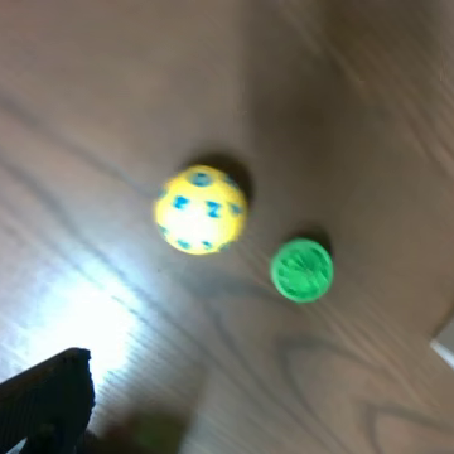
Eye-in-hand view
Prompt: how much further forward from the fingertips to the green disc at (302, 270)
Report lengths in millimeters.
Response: Roughly 221 millimeters.

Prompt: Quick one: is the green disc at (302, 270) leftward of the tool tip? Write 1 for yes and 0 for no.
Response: 0

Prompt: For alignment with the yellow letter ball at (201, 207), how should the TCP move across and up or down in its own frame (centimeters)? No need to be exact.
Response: 5 centimeters left, 4 centimeters down.

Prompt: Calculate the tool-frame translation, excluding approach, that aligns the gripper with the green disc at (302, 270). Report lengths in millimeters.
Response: 17 millimeters right, 110 millimeters down.

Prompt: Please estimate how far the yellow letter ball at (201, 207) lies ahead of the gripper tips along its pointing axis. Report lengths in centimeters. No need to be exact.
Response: Roughly 19 centimeters.

